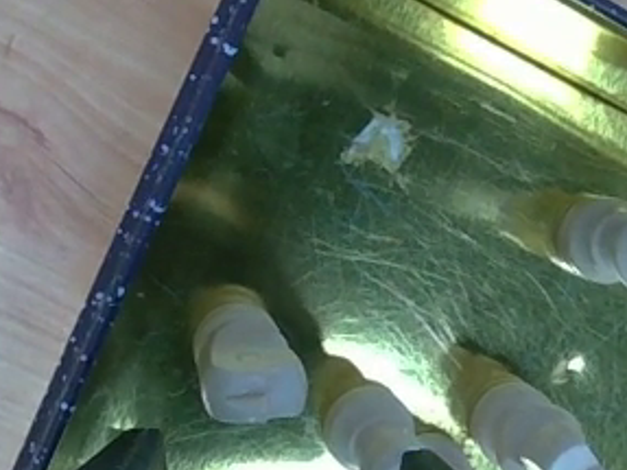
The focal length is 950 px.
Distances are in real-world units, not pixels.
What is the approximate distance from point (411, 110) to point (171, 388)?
7.0 cm

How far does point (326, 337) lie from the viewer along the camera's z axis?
0.19 metres

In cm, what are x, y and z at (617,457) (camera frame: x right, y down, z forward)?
(6.5, 4.8, 20.1)

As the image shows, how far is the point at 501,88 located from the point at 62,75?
8.2cm

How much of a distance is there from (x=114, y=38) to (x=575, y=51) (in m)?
0.09

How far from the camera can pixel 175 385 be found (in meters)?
0.18

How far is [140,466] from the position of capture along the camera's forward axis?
123mm

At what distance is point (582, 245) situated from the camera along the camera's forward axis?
184 mm

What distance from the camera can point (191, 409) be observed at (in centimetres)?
18.3

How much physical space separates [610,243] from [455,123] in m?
0.04

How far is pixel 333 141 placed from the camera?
0.596ft

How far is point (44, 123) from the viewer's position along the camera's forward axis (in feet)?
0.56

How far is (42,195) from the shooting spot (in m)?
0.17

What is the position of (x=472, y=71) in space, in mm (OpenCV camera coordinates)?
(30, -30, 184)

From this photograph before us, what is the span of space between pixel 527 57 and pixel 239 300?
0.07 m

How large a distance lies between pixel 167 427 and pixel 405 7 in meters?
0.09

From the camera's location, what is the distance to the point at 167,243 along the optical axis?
0.585 feet

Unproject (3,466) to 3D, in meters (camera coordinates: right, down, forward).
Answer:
(-0.061, 0.045, 0.178)
